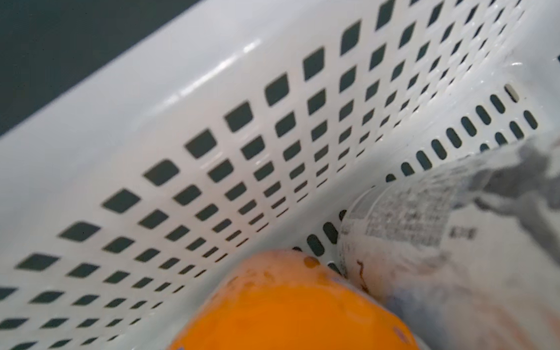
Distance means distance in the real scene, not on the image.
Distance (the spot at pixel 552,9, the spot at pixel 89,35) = 20.8 centimeters
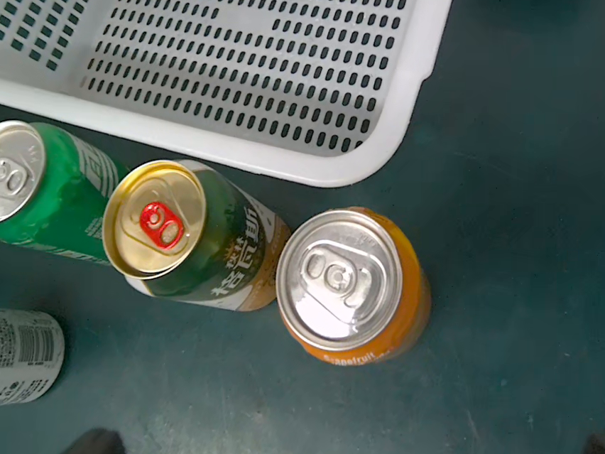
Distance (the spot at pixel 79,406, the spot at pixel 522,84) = 37.3 centimeters
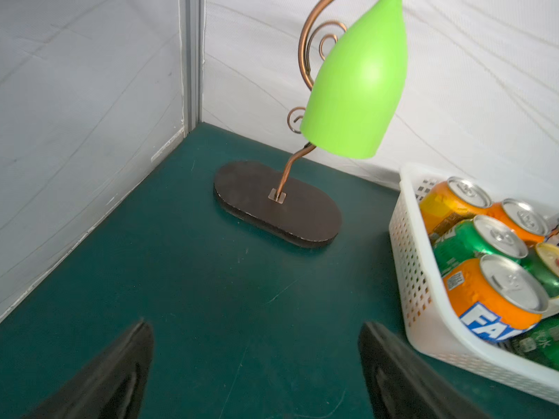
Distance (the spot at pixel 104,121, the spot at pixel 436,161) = 55.7 centimeters
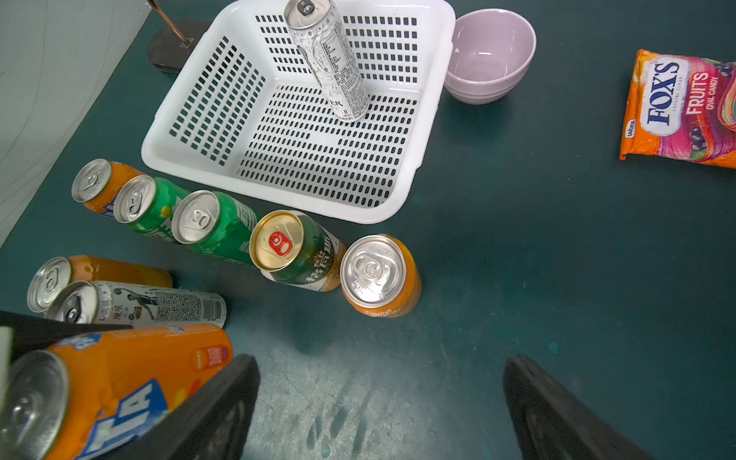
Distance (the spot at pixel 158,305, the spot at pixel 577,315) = 43.4 centimeters
